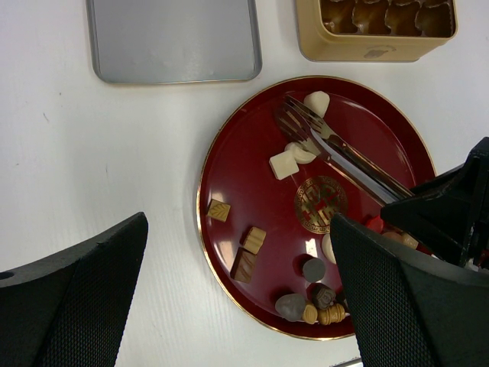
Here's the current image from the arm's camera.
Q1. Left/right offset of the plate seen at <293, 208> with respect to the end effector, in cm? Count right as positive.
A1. +6.1

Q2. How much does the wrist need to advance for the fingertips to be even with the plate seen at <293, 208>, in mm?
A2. 124

